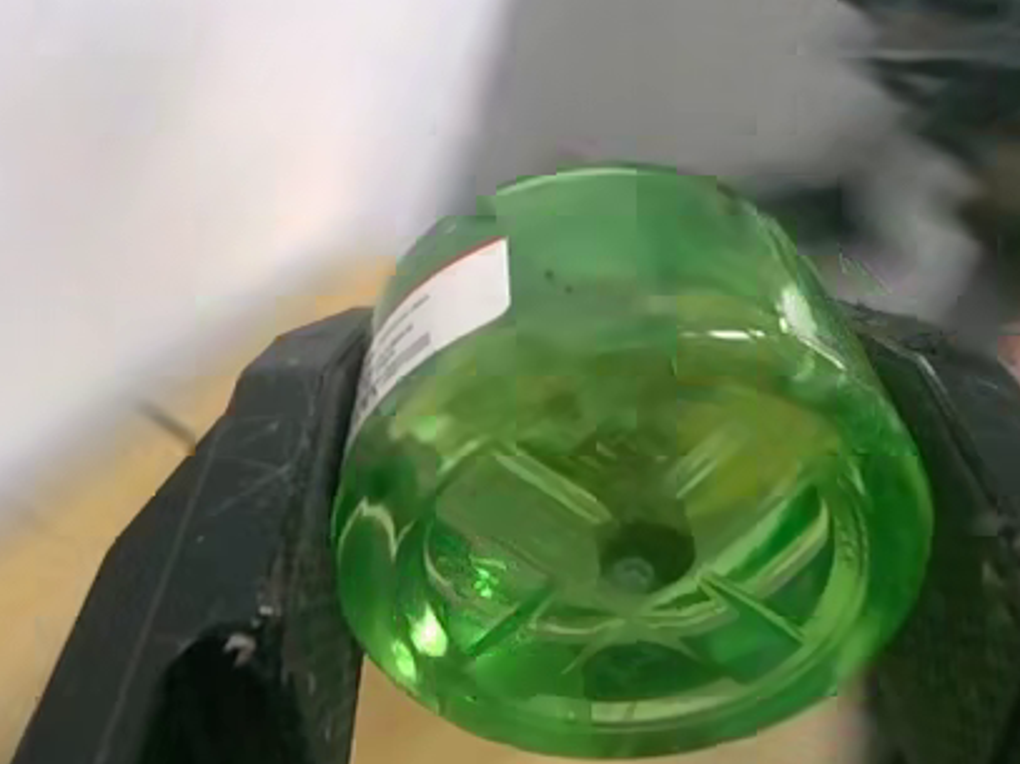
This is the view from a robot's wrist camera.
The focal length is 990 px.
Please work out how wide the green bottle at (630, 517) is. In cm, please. approximately 4.2 cm
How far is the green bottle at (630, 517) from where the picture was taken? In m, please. approximately 0.071 m
